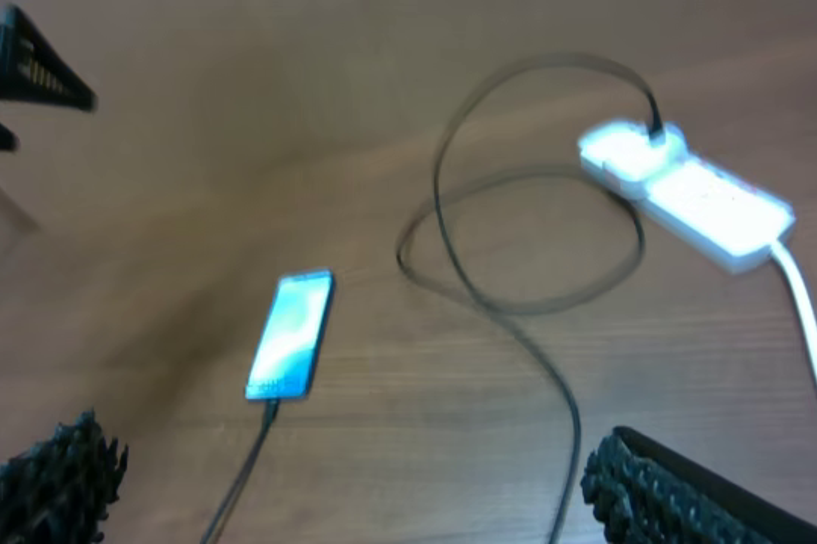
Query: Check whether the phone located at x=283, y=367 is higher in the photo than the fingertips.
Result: yes
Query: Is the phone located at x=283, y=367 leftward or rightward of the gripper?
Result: left
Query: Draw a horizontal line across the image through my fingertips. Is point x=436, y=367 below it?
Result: no
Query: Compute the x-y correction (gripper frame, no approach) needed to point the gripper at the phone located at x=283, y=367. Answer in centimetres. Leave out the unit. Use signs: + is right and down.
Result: [-8.8, 23.4]
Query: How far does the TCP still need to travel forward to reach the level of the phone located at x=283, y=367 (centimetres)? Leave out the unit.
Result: 35.2
